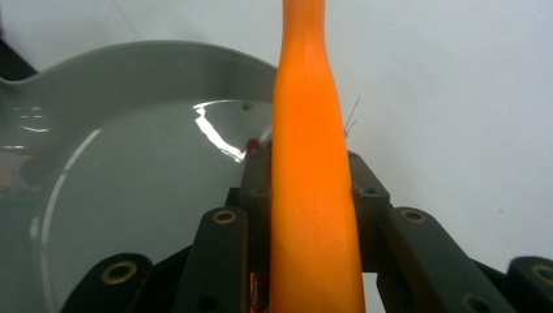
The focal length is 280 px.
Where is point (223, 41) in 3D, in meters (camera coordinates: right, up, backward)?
(-0.040, 0.088, -0.216)

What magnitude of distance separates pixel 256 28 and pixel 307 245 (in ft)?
0.65

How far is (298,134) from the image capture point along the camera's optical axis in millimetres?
88

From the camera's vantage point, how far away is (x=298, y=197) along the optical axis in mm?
78

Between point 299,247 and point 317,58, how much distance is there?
0.232ft

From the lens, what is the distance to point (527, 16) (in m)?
0.23

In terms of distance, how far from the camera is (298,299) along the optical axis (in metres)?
0.07

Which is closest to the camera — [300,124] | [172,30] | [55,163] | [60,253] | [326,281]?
[326,281]

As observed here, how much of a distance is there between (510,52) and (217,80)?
0.701ft

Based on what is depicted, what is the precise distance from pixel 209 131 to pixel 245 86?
0.04 meters

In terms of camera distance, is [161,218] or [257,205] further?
[161,218]

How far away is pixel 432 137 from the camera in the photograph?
0.17 metres

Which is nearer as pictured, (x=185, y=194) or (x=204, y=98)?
(x=185, y=194)

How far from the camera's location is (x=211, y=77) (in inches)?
7.66

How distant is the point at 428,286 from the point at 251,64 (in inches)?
7.04

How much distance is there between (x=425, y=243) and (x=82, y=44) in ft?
0.85

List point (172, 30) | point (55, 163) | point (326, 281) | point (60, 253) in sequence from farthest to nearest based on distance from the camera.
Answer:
point (172, 30) > point (55, 163) > point (60, 253) > point (326, 281)

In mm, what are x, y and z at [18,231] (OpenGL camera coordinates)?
(-134, -39, -147)

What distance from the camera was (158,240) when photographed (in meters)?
0.14

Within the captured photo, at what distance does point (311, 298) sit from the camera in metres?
0.07

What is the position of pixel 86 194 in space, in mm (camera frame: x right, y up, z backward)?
(-105, -22, -156)

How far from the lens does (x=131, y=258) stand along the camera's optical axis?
6.0cm

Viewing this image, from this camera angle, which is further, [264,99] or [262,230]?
[264,99]
